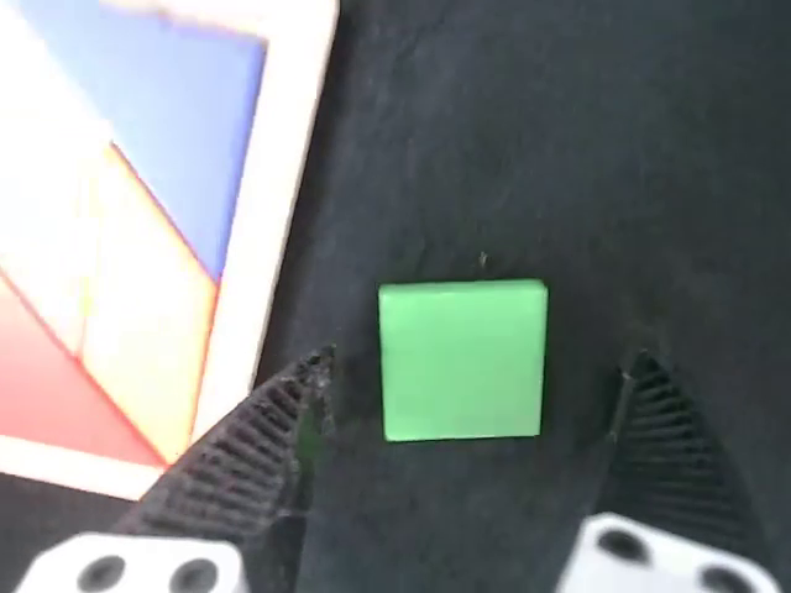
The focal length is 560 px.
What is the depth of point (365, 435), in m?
0.14
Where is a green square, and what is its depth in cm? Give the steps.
Pixel: (464, 358)
Edge pixels: (381, 363), (544, 357)
Size in pixels = √((544 − 381)² + (363 − 357)²) = 163 px
Real size ≈ 3.6 cm
Depth = focal length × real size / size in pixels = 560 × 3.6 / 163 = 12.4 cm
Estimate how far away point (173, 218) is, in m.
0.12
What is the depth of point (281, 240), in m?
0.12
